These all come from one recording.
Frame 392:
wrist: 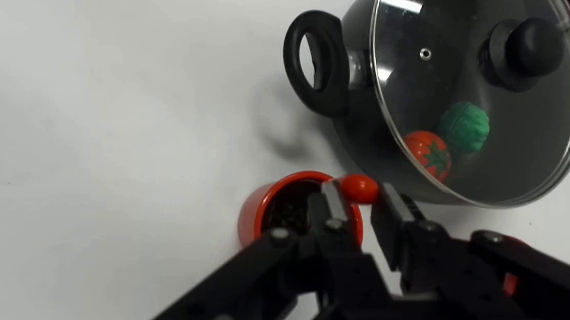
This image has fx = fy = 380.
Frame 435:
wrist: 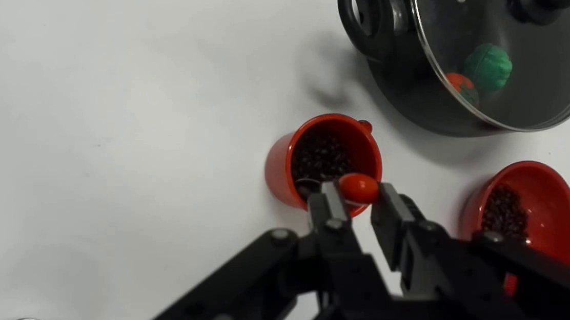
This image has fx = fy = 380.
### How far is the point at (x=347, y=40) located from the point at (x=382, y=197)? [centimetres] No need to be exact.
about 31 cm

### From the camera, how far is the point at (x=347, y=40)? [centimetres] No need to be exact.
about 43 cm

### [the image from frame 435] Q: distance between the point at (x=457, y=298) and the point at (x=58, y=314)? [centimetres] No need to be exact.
about 34 cm

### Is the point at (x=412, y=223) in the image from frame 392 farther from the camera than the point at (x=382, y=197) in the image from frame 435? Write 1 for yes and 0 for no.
0

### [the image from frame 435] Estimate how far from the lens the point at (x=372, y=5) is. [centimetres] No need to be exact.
about 31 cm

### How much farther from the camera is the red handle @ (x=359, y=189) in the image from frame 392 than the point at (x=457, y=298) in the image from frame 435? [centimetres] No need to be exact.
7 cm

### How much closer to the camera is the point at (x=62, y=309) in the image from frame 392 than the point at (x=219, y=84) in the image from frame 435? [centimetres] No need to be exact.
7 cm

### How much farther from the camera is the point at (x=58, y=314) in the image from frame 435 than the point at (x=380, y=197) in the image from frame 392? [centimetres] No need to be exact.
16 cm

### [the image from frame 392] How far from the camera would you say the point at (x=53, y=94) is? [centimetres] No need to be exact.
about 31 cm

